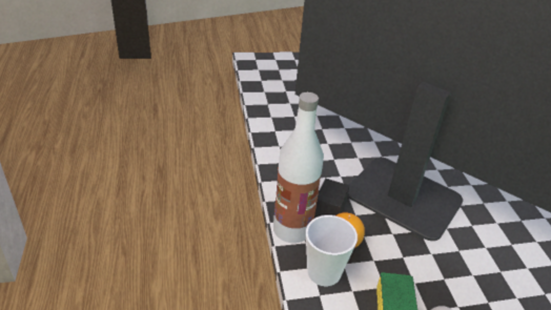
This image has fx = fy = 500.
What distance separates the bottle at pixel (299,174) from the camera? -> about 835 millimeters
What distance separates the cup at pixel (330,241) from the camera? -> about 889 millimeters
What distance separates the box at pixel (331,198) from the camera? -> about 955 millimeters
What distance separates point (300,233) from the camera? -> about 929 millimeters
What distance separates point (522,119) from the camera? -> about 808 millimeters
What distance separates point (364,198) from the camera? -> about 1034 millimeters
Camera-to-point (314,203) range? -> about 901 millimeters
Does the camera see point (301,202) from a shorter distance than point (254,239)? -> yes
